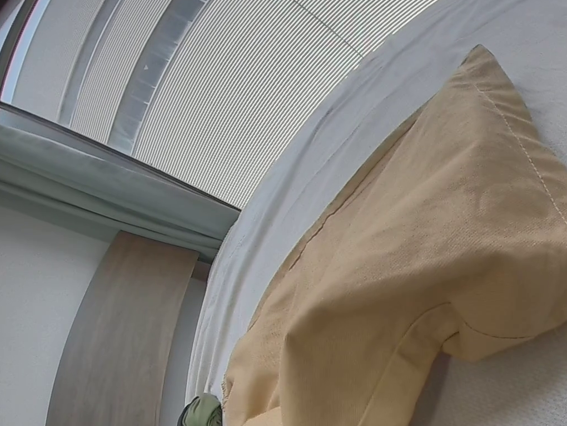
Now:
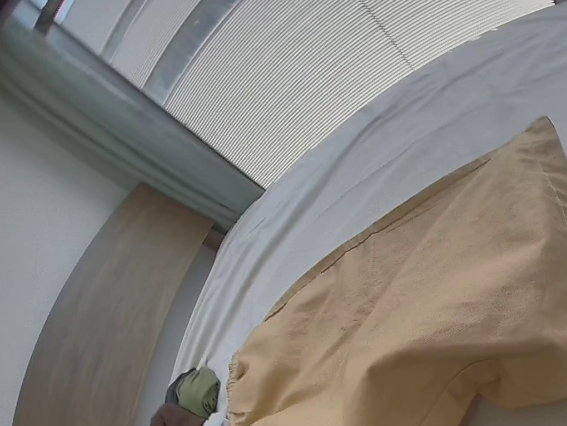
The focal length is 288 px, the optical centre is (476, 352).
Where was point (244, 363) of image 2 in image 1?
[230, 378]
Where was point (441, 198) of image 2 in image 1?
[388, 159]
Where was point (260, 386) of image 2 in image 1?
[246, 397]
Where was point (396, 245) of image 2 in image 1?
[350, 219]
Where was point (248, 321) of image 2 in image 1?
[236, 338]
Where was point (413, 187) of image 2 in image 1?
[365, 160]
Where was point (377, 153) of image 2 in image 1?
[332, 141]
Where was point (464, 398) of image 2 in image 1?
[422, 358]
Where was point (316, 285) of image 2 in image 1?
[285, 283]
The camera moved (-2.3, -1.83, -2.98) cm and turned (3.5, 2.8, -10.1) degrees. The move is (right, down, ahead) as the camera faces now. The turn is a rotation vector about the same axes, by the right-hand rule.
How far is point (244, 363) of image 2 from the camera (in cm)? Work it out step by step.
Same point in image 1: (230, 378)
Lens distortion: too large to triangulate
Estimated depth: about 27.6 cm
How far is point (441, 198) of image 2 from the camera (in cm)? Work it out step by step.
Same point in image 1: (388, 159)
Lens distortion: too large to triangulate
Estimated depth: about 24.2 cm
